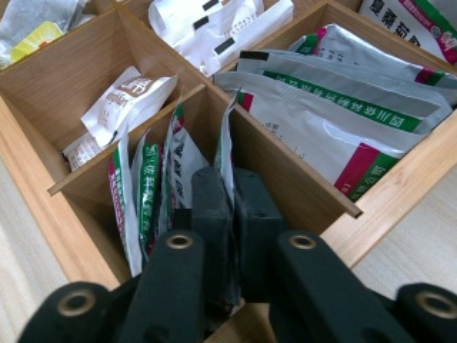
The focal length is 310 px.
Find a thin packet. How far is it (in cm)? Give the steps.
Position in the image: (409, 110)
Edge pixels: (238, 60), (443, 118)
Apparent size = √((443 − 238)² + (118 − 60)²) = 213 px
Physical size ≈ 7.3 cm
Distance from the camera = focal length × physical size ÷ apparent size = 310 × 7.3 ÷ 213 = 10.6 cm
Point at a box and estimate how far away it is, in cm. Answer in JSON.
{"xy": [30, 100], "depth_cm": 15.5}
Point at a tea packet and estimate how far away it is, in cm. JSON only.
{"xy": [333, 45], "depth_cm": 13.0}
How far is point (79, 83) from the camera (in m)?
0.167
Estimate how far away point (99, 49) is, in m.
0.160
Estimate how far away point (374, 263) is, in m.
0.154
